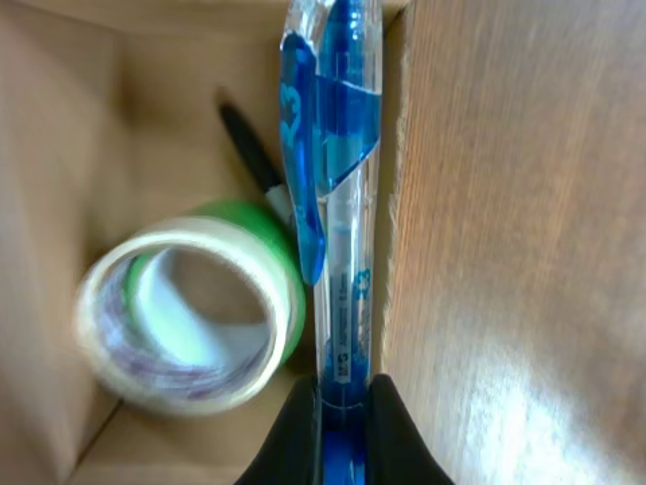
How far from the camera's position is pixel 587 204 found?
0.251 meters

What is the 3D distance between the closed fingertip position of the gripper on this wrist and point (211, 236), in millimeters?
116

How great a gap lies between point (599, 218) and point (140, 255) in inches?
10.17

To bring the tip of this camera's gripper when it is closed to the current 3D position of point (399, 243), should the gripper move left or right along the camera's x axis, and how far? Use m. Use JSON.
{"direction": "right", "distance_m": 0.041}

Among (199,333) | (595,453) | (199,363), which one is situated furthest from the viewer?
(595,453)

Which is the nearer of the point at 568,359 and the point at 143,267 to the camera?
the point at 143,267

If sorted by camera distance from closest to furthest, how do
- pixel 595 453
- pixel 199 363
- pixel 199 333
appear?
1. pixel 199 363
2. pixel 199 333
3. pixel 595 453

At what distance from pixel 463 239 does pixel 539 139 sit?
71 mm

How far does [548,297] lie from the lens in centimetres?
27.1

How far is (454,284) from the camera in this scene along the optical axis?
27.0 cm

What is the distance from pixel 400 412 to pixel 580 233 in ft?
0.774

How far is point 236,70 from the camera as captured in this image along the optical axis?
23.3cm

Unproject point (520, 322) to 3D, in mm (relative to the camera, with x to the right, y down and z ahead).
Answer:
(129, 52, 277)

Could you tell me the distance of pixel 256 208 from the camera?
254mm

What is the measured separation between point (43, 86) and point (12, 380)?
0.194 metres

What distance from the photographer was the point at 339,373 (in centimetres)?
8.5

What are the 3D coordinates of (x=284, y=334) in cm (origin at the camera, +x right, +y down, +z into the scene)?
(-1.8, 4.3, 20.7)

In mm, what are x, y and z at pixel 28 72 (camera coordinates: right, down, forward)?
(-153, -89, 237)

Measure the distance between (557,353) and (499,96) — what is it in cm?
17.5

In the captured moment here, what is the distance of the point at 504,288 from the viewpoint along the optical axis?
0.270m

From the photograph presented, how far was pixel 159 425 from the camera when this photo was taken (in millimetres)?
311

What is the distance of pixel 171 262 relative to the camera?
0.871 feet

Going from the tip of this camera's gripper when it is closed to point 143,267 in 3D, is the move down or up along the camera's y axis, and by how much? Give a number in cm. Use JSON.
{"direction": "up", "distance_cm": 2.2}

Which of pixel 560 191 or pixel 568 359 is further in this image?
pixel 568 359

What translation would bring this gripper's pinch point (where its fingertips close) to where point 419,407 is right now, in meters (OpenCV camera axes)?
(0.062, 0.081, 0.206)

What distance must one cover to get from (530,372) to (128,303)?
0.837ft

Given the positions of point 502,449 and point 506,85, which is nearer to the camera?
point 506,85
